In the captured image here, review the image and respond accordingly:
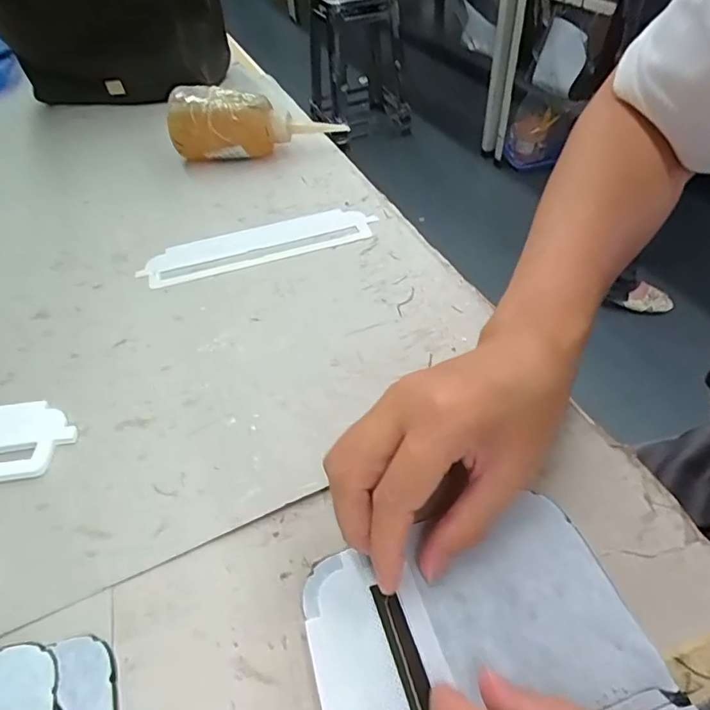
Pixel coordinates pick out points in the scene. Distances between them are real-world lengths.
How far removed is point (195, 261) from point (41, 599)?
25.3cm

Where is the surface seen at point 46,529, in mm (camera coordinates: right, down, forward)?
(-158, 89, 263)

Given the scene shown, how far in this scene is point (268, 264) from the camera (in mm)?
397

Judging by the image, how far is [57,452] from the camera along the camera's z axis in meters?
0.291

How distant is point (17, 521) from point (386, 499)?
0.199m

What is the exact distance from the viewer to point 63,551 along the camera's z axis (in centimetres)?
25.4

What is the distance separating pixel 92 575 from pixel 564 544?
0.728 feet

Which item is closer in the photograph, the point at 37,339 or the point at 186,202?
the point at 37,339

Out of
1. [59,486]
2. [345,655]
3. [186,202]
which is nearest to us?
[345,655]

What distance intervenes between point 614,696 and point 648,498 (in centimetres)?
9.0

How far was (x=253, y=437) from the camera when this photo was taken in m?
0.288

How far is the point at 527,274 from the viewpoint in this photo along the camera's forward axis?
297mm

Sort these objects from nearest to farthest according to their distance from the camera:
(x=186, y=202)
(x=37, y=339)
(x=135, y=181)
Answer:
(x=37, y=339) → (x=186, y=202) → (x=135, y=181)

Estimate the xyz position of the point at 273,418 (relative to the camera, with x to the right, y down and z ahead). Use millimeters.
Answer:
(-47, 37, 299)

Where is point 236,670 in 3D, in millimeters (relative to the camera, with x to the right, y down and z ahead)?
(-50, 132, 215)

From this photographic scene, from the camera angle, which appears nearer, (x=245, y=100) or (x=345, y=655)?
(x=345, y=655)

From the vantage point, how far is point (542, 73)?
152.8 centimetres

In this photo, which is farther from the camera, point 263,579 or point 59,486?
point 59,486

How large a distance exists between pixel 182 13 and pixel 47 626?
0.659 metres

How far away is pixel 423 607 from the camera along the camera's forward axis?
0.223 meters

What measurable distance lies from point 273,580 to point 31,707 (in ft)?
0.346

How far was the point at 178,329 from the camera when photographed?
35.7 centimetres

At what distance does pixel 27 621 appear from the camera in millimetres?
233
